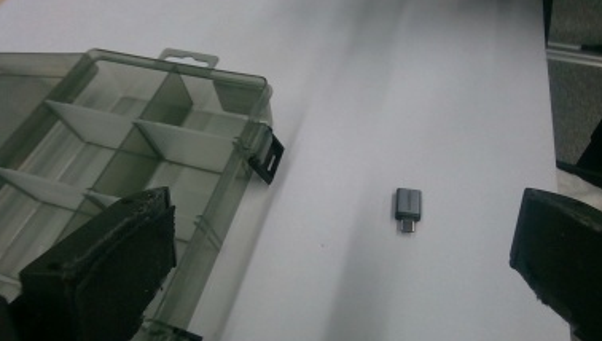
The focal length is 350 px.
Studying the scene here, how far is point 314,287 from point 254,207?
61 millimetres

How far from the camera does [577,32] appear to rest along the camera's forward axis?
1.17 m

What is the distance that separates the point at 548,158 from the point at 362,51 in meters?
0.16

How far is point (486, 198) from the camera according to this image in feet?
0.69

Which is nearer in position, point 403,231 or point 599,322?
point 599,322

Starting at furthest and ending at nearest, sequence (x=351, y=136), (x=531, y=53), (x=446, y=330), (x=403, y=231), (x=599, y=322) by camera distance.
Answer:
(x=531, y=53) > (x=351, y=136) > (x=403, y=231) > (x=446, y=330) > (x=599, y=322)

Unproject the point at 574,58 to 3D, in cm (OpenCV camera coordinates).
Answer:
(89.0, -36.6, 109.5)

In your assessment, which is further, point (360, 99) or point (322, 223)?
point (360, 99)

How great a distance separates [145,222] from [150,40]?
0.931 feet

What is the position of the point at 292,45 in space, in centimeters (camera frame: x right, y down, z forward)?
(-0.7, -10.5, 29.2)

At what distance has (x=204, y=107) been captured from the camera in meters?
0.25

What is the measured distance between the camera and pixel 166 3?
1.094 ft

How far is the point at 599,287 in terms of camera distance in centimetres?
6.4

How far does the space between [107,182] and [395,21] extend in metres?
0.26

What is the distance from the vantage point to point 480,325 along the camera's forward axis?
0.17 metres

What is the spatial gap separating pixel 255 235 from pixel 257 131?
0.200 feet

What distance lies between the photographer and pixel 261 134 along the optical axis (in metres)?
0.20

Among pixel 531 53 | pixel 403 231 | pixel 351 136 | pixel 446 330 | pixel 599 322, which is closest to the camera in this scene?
pixel 599 322

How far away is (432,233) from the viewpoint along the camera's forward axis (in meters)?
0.20

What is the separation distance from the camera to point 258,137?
20.2cm

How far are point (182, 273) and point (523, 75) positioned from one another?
275 mm

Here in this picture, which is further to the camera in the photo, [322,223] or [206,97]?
[206,97]

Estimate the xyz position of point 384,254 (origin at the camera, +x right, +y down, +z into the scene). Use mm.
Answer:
(48, 48, 195)
